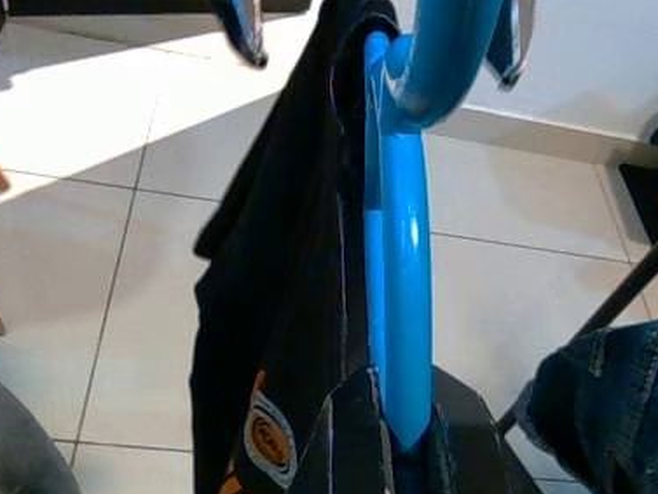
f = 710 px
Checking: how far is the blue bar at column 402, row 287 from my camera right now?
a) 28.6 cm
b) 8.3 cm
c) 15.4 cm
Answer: b) 8.3 cm
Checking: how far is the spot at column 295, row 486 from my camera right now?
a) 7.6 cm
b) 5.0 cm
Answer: a) 7.6 cm
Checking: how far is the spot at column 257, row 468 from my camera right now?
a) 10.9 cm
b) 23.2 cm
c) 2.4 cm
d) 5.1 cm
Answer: b) 23.2 cm
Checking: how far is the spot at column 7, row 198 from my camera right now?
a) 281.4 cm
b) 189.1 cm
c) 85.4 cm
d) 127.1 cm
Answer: d) 127.1 cm
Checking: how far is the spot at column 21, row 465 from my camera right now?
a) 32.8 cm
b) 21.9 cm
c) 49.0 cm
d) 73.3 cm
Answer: c) 49.0 cm
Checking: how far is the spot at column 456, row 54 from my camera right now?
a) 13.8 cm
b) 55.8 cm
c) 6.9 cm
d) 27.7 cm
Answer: c) 6.9 cm
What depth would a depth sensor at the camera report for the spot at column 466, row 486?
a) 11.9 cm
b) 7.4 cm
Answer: b) 7.4 cm
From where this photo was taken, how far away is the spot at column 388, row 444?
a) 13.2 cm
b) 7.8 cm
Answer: b) 7.8 cm
